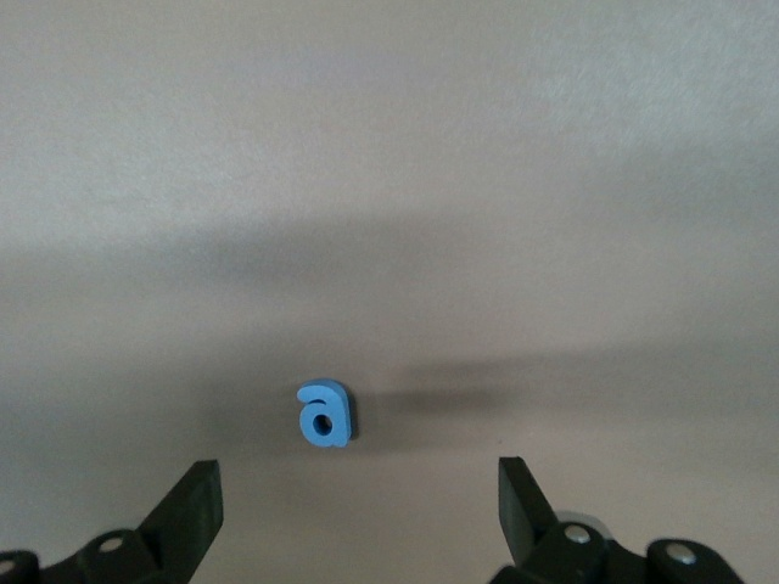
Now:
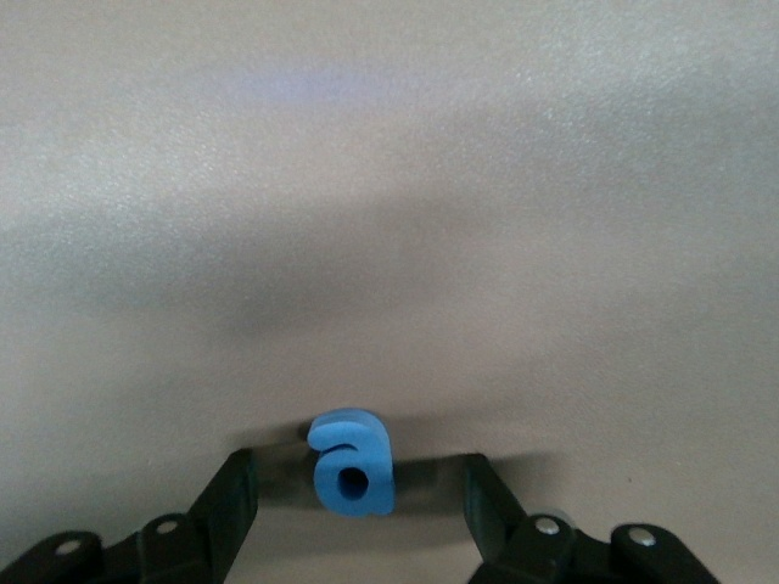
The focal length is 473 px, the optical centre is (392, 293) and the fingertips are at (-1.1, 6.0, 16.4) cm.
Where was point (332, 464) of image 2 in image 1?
[310, 411]
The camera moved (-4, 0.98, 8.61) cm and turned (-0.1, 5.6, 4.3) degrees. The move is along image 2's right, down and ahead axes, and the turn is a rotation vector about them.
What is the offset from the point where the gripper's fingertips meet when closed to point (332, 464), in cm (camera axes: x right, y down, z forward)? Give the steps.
Match in image 1: (310, 411)
Lens distortion: small
With the camera's turn undone = (310, 411) rotated by (0.1, -5.6, -4.3) degrees = (271, 420)
Parallax in x = 271 - 332 = -61 px
Pixels from centre = 271 - 392 = -121 px
Depth = (focal length * move right - pixels from centre * move ahead) / parallax = (473 * (-4) - (-121) * 8.61) / (-61) = (-1892 - (-1041.81)) / (-61) = -850.19 / (-61) = 13.9 cm
Right of the camera = (x - centre x) * depth / focal length = (332 - 392) * 13.9 / 473 = -1.8 cm
Down from the camera = (y - centre y) * depth / focal length = (464 - 293) * 13.9 / 473 = 5.0 cm
From the fingertips = (right, down, depth) - fingertips = (-1.8, 5.0, 13.9) - (-1.1, 6.0, 16.4) = (-0.7, -1.0, -2.5) cm
Between the fingers? maybe
